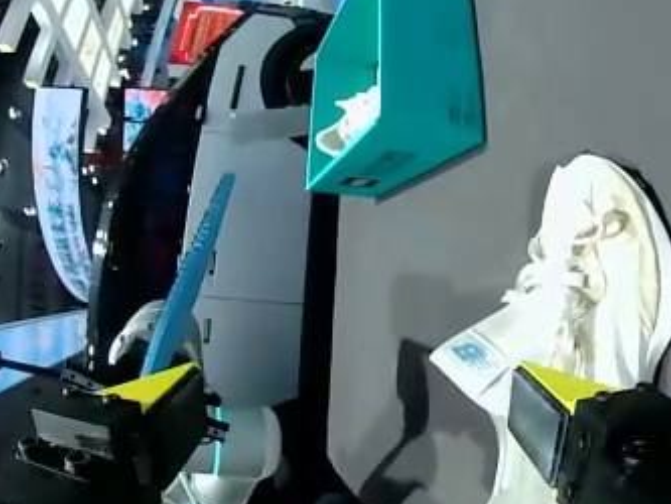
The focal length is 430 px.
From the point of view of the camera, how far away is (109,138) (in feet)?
19.900

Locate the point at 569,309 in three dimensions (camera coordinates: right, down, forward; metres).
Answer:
(0.141, 0.037, 0.230)

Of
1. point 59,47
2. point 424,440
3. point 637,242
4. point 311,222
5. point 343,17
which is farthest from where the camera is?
point 59,47

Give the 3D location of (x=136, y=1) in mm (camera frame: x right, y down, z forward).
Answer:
(-3779, -4528, 6279)

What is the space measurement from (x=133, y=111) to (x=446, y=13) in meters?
6.895

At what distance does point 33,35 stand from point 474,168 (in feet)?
25.780

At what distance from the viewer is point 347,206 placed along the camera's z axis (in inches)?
39.39

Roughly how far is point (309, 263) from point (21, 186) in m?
5.784

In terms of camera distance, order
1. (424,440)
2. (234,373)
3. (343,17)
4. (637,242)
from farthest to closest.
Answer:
(234,373), (343,17), (424,440), (637,242)

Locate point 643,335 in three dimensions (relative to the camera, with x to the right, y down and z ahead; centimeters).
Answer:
(19.6, 5.8, 21.9)

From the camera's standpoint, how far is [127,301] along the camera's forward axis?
99.05 inches

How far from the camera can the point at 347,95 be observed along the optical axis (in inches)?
32.22

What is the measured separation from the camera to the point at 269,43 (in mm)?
2786

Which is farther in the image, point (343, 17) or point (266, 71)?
point (266, 71)

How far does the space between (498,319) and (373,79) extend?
706mm

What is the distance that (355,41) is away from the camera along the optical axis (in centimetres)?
73.9

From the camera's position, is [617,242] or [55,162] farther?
[55,162]

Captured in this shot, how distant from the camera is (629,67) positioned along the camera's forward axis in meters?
0.264

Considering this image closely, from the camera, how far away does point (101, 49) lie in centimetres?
615.5

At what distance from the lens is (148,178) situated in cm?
257.0

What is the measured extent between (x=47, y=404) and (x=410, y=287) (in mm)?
610

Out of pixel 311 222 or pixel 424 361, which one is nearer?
pixel 424 361

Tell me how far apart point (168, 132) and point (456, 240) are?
2.552 metres
